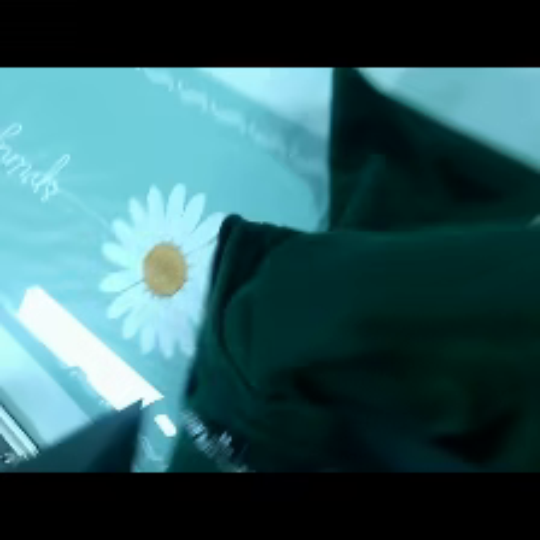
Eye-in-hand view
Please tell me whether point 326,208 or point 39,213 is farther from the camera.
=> point 39,213
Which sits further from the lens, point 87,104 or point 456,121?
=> point 87,104
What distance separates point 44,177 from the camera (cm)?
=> 47.3 centimetres
